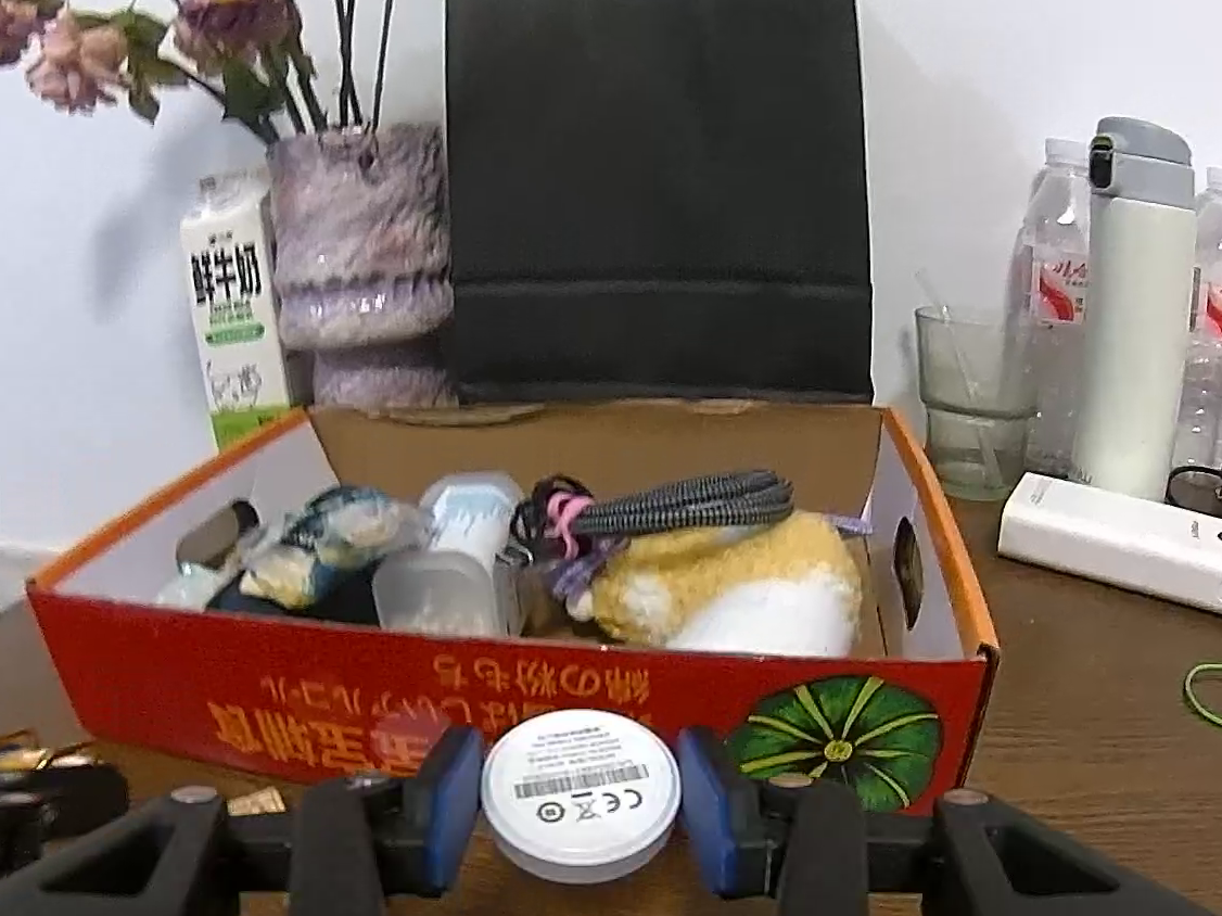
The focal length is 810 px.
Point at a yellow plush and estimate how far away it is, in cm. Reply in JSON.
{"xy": [781, 590], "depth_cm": 25.5}
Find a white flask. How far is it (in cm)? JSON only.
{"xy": [1143, 168], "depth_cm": 30.3}
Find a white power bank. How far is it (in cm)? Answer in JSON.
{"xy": [1107, 536], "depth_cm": 33.2}
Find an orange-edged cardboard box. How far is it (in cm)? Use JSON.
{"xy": [287, 698], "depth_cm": 23.6}
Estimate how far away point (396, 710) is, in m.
0.226
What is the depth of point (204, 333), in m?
0.550
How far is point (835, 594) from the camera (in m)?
0.257
